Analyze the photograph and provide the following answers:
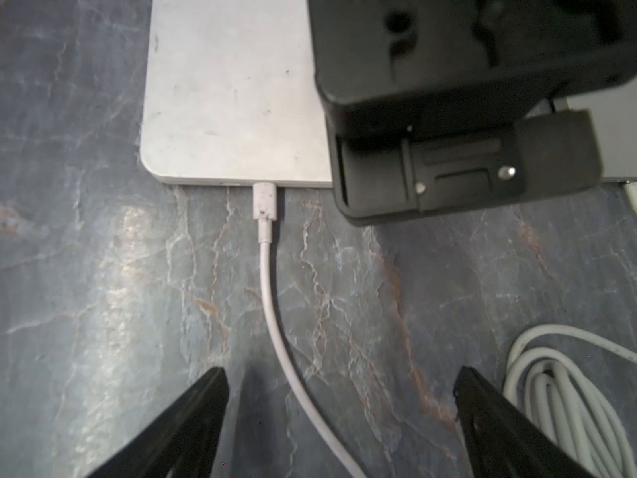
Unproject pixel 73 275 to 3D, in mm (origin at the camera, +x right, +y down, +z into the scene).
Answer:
(-96, 13, 113)

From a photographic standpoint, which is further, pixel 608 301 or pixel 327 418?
pixel 608 301

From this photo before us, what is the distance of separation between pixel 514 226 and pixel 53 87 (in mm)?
249

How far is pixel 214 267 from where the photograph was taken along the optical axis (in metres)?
0.123

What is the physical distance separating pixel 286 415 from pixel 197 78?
147 mm

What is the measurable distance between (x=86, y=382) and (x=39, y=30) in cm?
14.9

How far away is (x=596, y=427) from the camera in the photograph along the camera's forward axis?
0.139 m

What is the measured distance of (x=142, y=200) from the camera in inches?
4.86

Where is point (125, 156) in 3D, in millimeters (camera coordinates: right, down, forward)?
(-86, -35, 126)

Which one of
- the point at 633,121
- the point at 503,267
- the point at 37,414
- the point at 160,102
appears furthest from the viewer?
the point at 633,121

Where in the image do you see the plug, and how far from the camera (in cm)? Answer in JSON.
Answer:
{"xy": [265, 202], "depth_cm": 12.4}

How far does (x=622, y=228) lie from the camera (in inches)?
6.93

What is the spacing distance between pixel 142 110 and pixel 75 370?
0.346 feet

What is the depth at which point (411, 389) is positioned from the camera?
0.126 meters

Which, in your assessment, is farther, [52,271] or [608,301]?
[608,301]

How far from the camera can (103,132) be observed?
0.416 ft

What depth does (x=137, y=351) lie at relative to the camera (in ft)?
0.364

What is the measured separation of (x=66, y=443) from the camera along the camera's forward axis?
0.101 m
